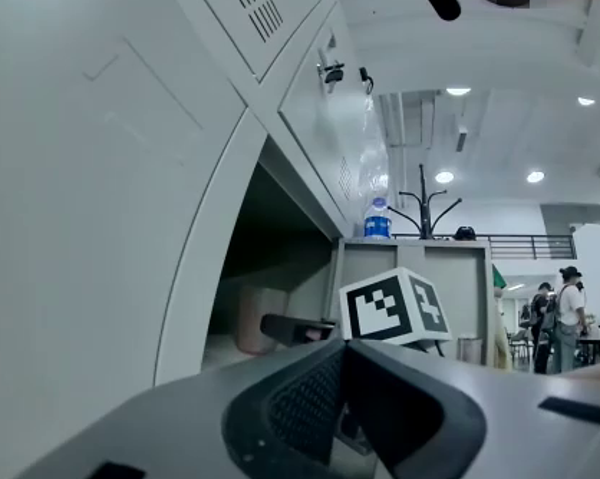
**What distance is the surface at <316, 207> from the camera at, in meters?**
around 0.283 meters

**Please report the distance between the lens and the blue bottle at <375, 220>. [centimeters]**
around 45.8 centimeters

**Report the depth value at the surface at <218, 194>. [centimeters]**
around 13.4 centimeters

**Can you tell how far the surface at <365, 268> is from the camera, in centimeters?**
around 34.5 centimeters

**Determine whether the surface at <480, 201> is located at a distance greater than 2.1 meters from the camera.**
yes

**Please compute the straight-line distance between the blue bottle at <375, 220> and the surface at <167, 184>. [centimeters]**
around 42.6 centimeters

